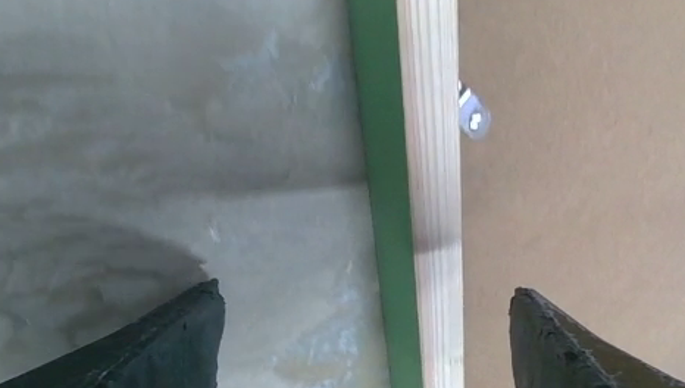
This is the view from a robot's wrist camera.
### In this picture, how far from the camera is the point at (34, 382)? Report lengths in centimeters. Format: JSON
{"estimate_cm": 9.1}

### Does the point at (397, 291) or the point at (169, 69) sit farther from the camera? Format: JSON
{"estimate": "point at (397, 291)"}

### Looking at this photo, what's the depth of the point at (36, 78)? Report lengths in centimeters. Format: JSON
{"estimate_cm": 11.4}

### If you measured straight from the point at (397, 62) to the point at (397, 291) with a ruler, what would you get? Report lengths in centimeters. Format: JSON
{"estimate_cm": 7.0}

